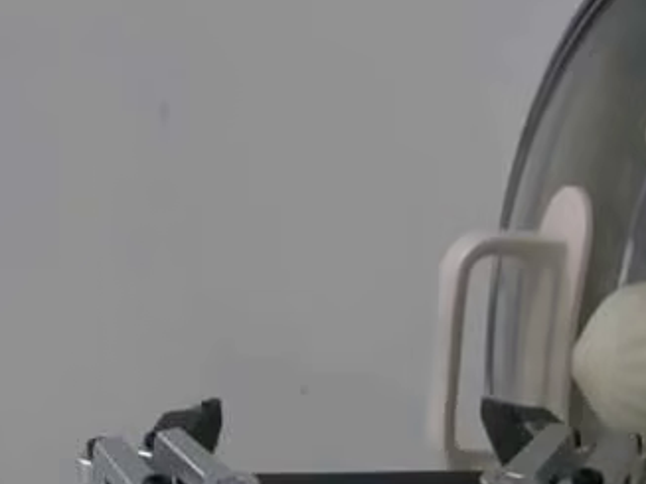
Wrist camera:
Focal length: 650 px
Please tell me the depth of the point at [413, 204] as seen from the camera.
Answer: approx. 56.2 cm
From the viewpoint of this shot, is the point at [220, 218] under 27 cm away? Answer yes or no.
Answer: no
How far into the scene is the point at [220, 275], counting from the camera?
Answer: approx. 55.1 cm
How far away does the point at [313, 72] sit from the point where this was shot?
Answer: approx. 56.3 cm
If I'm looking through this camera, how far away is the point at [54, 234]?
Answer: approx. 54.5 cm
